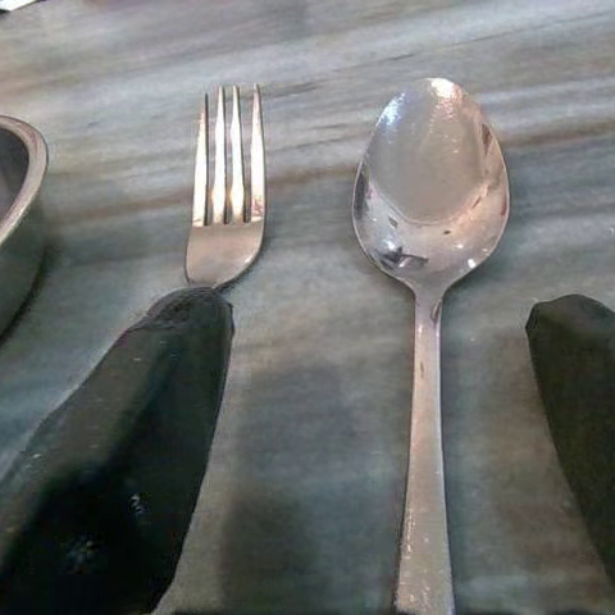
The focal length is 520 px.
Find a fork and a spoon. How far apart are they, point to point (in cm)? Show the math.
Fork: at (227, 214), depth ≈ 15.3 cm
Spoon: at (432, 197), depth ≈ 12.1 cm
Gap across the image ≈ 5.6 cm
Depth gap = 15.3 − 12.1 = 3.2 cm
Straight-line distance = √(gap across the image² + depth gap²) = √(5.6² + 3.2²) = 6.4 cm
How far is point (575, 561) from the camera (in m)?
0.075
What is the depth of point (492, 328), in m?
0.109
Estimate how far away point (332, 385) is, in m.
0.107
